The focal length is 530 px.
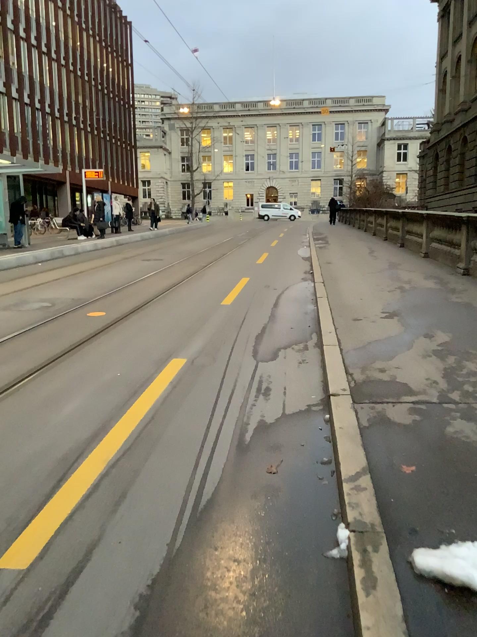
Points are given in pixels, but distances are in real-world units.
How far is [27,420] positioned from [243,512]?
6.44ft

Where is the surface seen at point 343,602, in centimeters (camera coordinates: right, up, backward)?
(39, -109, -198)

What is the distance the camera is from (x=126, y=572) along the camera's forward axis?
7.12 feet

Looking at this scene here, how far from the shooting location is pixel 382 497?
2.53 metres

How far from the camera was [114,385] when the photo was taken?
446 cm

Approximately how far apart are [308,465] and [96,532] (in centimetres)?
121

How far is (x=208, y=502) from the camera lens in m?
2.67

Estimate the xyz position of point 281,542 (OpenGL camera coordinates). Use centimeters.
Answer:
(19, -102, -233)

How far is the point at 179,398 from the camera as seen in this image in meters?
4.11

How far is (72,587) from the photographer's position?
2.09m

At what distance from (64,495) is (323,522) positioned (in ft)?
4.36

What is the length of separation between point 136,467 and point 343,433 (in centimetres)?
128

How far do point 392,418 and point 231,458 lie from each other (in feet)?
3.59

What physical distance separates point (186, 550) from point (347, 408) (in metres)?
1.72

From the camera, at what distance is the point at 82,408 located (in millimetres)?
3975

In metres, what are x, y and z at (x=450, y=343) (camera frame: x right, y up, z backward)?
(1.98, -0.30, -4.94)

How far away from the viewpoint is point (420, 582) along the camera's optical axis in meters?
1.96

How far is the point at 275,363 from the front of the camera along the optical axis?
4.90 metres
